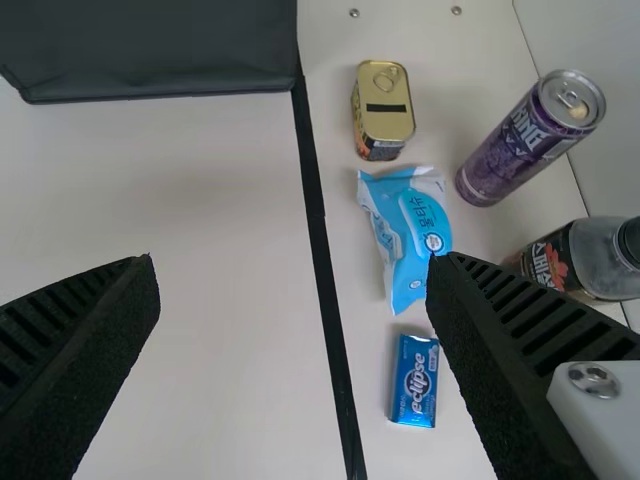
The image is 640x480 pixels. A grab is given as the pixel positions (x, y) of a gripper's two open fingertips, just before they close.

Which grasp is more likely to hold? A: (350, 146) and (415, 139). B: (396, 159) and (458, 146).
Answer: A

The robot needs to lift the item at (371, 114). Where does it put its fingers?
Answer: [[344, 127], [417, 136]]

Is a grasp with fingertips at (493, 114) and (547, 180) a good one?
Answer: No

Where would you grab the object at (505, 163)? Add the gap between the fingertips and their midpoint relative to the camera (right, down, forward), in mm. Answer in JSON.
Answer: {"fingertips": [[512, 90], [583, 154]], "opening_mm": 78, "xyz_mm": [189, -98, 324]}

